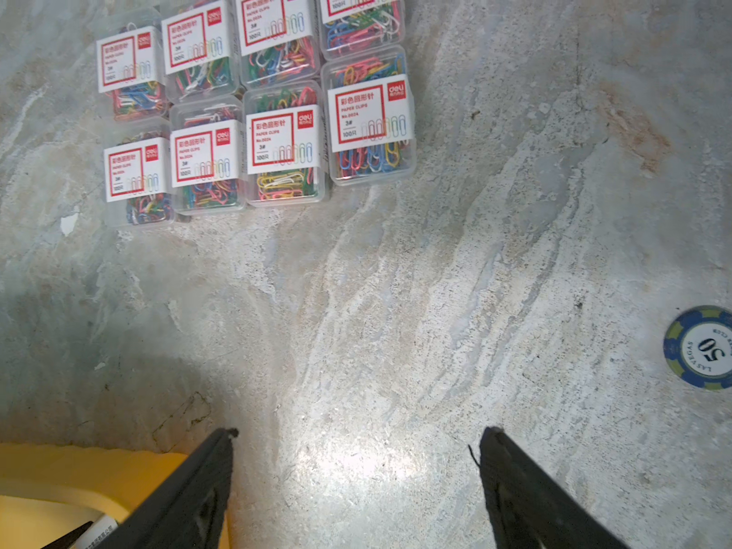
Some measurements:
(1) Tell me the distance between pixel (481, 336) and the blue poker chip at (710, 348).
Solution: Approximately 4.6 inches.
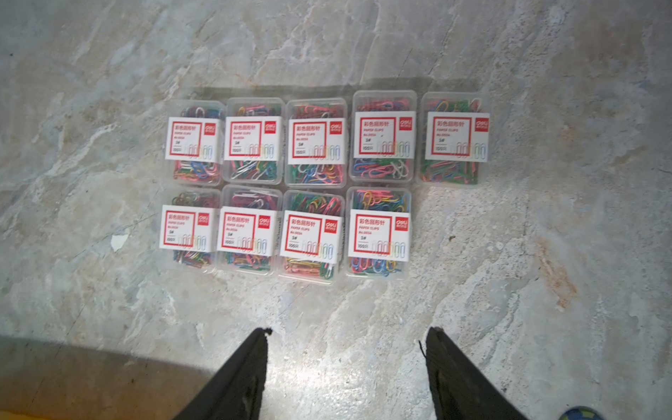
(2) Tell me the distance between the grey marbled desk at (107, 71) and pixel (155, 333).
Solution: Approximately 10.2 inches.
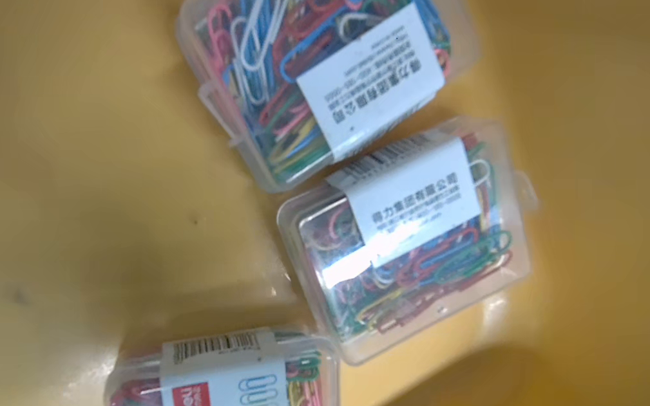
(3) Tell me the distance between pixel (36, 317) and pixel (627, 6).
Solution: Approximately 6.8 inches.
